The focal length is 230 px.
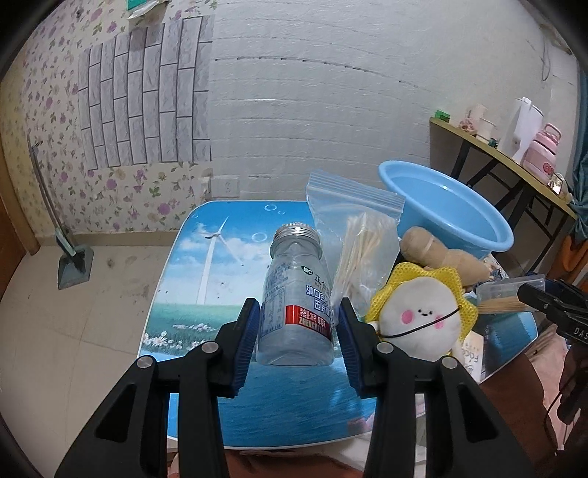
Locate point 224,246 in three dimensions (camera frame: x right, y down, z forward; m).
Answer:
(-0.095, 0.001, 0.293)

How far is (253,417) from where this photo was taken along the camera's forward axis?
0.460ft

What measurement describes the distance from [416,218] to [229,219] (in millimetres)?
268

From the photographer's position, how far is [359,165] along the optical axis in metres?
0.871

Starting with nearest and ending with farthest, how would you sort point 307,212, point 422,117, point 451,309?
point 451,309 < point 307,212 < point 422,117

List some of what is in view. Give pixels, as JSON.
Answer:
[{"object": "clear bottle", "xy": [298, 294]}]

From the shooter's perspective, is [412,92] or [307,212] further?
[412,92]

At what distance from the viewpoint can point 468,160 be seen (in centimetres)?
74.8

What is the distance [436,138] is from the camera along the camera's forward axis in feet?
2.564

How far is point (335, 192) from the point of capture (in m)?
0.173

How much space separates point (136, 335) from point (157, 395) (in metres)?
0.895

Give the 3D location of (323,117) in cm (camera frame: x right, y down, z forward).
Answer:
(10.3, -46.9, 72.4)

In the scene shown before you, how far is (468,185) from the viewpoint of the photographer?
0.730 metres

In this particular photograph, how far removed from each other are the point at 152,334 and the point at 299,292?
0.174 meters

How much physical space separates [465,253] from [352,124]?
0.721 meters

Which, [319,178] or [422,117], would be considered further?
[422,117]

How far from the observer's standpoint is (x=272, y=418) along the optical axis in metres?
0.141

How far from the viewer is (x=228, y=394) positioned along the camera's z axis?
0.203ft
